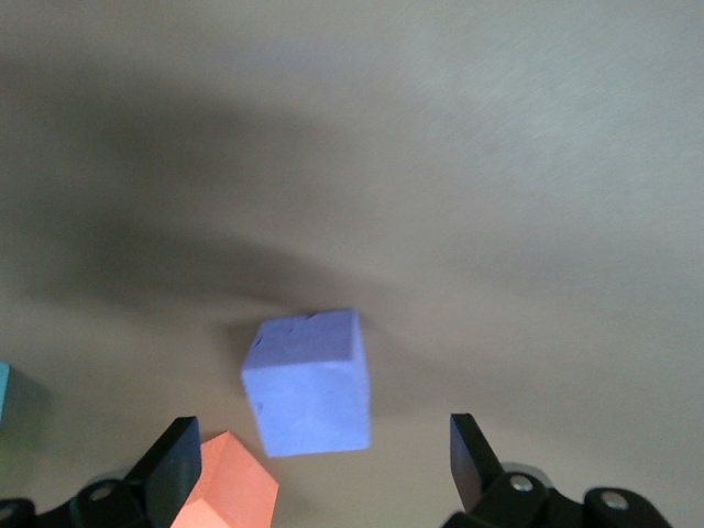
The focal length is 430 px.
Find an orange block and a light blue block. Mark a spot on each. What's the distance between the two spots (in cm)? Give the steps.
Orange block: at (233, 495), depth: about 27.9 cm
Light blue block: at (304, 371), depth: about 21.9 cm
Gap in the image plane: about 11.2 cm
Depth gap = 27.9 - 21.9 = 6.0 cm
Total distance = sqrt(gap in the image plane^2 + depth gap^2) = sqrt(11.2^2 + 6.0^2) = 12.7 cm
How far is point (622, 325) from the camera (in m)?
0.271
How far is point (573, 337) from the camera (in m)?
0.274
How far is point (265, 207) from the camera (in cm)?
24.9
